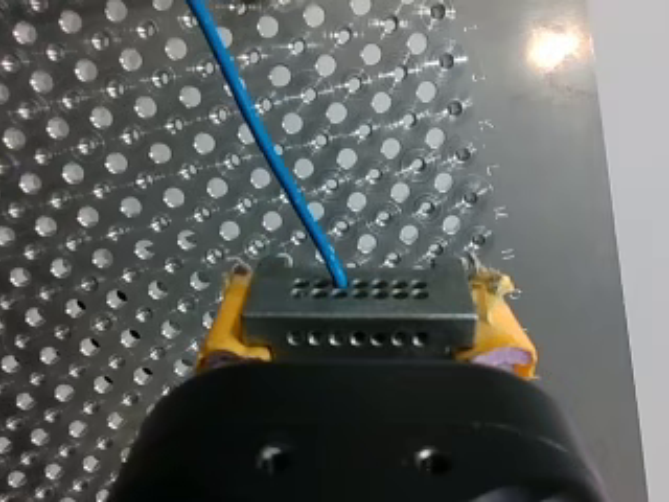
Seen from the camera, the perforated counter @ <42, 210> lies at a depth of 28.7cm.
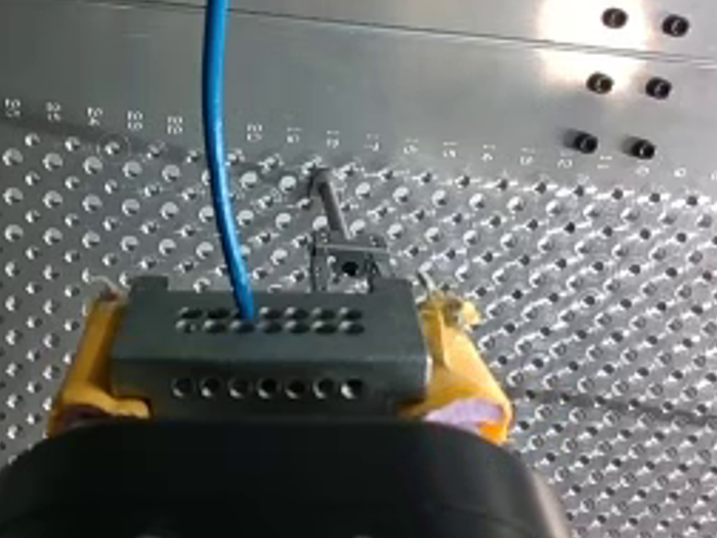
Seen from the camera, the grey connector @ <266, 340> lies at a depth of 11.7cm.
